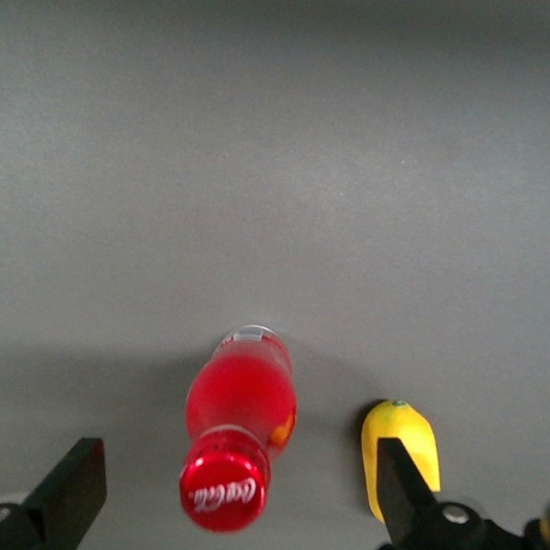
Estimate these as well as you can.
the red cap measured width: 2.6 centimetres
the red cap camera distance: 13.5 centimetres
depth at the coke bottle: 18.0 centimetres
